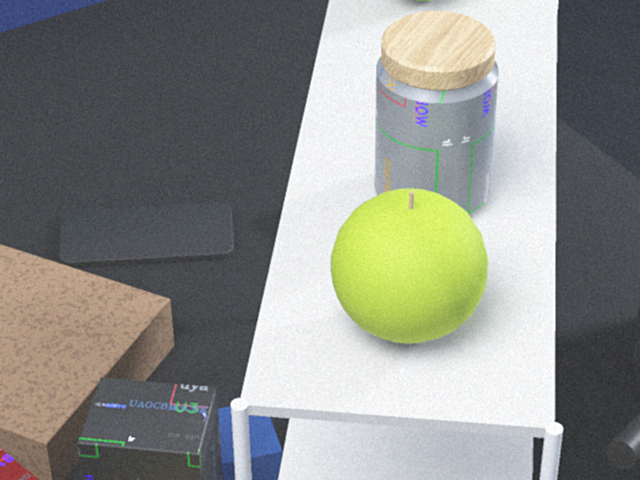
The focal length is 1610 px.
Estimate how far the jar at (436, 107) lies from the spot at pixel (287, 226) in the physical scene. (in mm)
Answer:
117 mm
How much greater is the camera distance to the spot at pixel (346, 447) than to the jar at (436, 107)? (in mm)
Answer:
158 mm
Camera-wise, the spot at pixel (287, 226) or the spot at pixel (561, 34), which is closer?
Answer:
the spot at pixel (287, 226)
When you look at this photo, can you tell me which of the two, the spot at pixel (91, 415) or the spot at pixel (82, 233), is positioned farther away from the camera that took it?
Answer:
the spot at pixel (82, 233)
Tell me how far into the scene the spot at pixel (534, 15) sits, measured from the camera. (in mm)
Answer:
1107 mm
